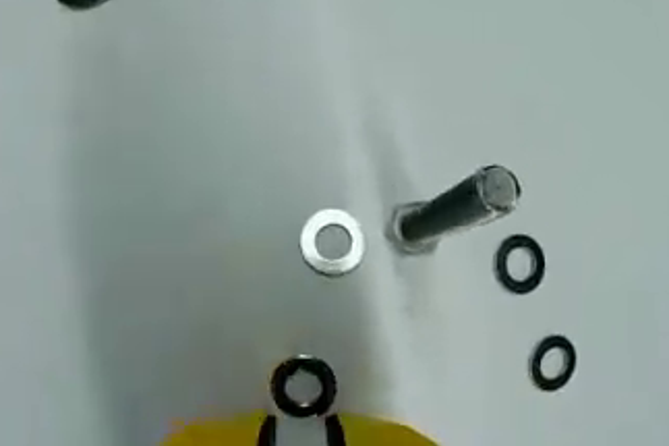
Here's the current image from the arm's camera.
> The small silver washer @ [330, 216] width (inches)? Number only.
0.7
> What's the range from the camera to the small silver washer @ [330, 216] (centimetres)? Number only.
13.3
